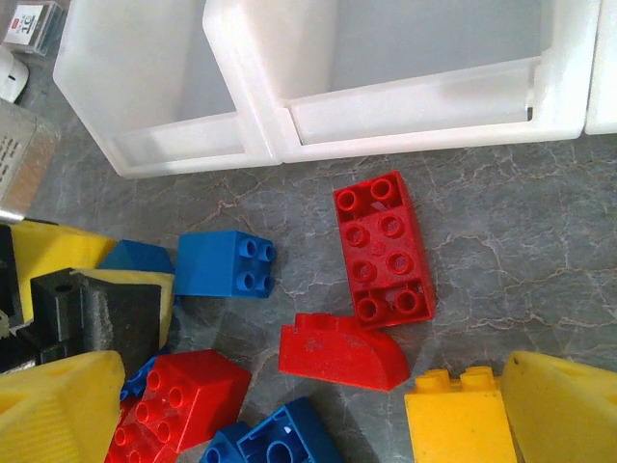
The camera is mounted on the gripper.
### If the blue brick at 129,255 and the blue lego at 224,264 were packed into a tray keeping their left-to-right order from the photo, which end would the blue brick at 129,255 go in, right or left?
left

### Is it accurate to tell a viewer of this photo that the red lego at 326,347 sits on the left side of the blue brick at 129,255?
no

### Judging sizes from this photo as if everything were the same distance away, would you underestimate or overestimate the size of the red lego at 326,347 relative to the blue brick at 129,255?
overestimate

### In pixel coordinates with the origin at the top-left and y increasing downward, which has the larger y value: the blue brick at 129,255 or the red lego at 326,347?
the red lego

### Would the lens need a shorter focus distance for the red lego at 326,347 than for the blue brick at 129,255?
yes

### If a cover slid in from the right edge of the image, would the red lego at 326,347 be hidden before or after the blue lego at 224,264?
before

